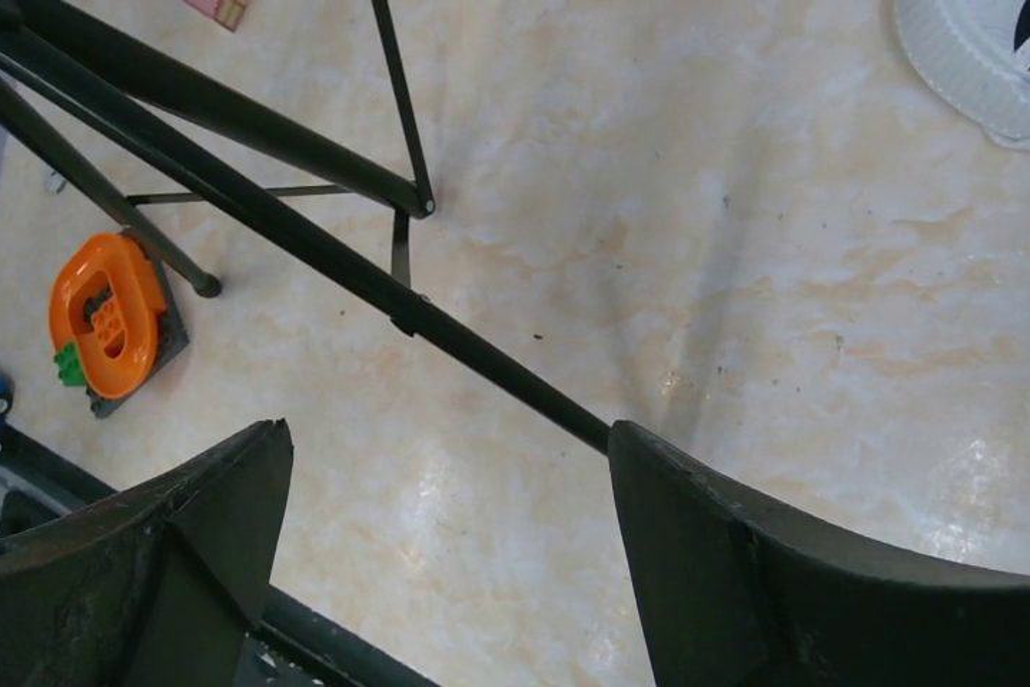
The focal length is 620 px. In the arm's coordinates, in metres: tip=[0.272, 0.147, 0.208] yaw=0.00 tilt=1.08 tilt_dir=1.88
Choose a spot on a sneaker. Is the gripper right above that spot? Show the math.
Sneaker: at (984, 46)
Where the gripper would land: (636, 429)
Offset right in the picture: about 0.145 m
Offset up in the picture: about 0.143 m
Picture right, in the arm's axes = (cos(yaw), sin(yaw)) = (cos(0.00), sin(0.00)) = (1.000, 0.000)
Picture up, in the arm's axes = (-sin(yaw), cos(yaw)) = (0.000, 1.000)
Move = offset right * picture right + offset up * picture up = 0.145 * (1.000, 0.000) + 0.143 * (0.000, 1.000) = (0.145, 0.143) m
Target = tip + move = (0.272, 0.147) + (0.145, 0.143) = (0.417, 0.290) m
Distance to move = sqrt(0.145^2 + 0.143^2) = 0.204 m
Lined up (within 0.02 m)? 0.204 >= 0.02, so no
